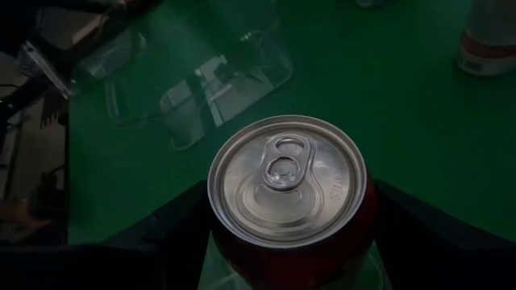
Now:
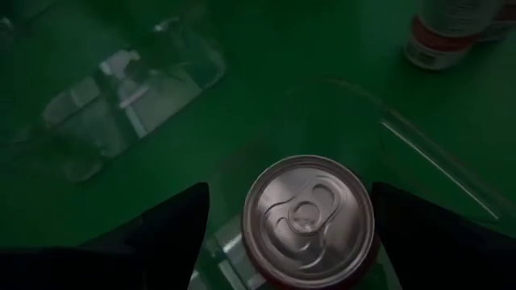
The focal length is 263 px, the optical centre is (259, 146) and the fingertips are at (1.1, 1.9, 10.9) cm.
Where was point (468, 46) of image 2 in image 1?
[512, 55]
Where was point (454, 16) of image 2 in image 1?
[500, 27]
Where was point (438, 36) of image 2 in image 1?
[483, 46]
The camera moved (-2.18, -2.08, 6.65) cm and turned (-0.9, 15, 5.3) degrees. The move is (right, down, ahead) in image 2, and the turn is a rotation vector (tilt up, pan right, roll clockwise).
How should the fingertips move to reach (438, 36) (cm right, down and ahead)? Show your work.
Match in image 1: (483, 46)
Lens distortion: small
With the camera's turn undone = (483, 46) rotated by (0.9, -15, -5.3) degrees = (377, 43)
Parallax in x = 377 - 438 = -61 px
Pixels from centre = 377 - 259 = 118 px
Depth = (focal length * move right - pixels from centre * move ahead) / parallax = (263 * (-2.18) - 118 * 6.65) / (-61) = (-573.34 - 784.7) / (-61) = -1358.04 / (-61) = 22.3 cm
Right of the camera = (x - centre x) * depth / focal length = (438 - 259) * 22.3 / 263 = 15.2 cm
Down from the camera = (y - centre y) * depth / focal length = (36 - 146) * 22.3 / 263 = -9.3 cm
Offset = (right, down, depth) - fingertips = (15.2, -9.3, 22.3) - (1.1, 1.9, 10.9) = (14.1, -11.2, 11.4) cm
Would the fingertips close on that exact spot? no
